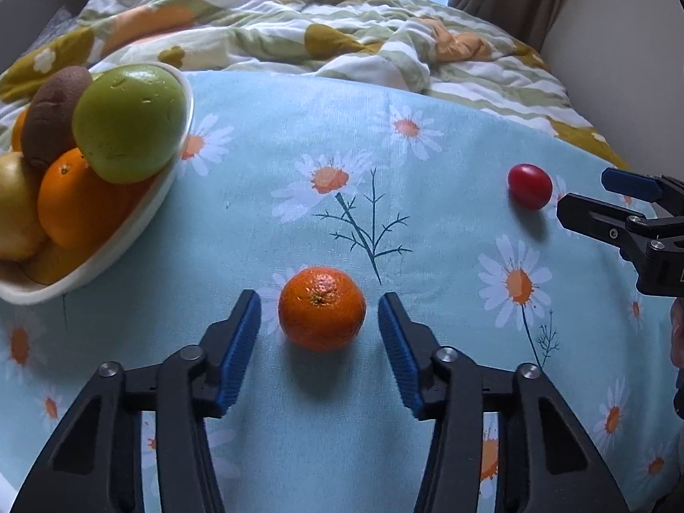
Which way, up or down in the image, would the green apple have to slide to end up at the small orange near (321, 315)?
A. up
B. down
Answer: B. down
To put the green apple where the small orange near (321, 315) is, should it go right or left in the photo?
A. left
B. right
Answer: B. right
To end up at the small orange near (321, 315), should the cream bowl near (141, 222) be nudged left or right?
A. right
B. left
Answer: A. right
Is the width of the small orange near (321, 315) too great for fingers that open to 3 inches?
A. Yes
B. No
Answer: B. No
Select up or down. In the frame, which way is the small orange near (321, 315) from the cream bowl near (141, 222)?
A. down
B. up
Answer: A. down
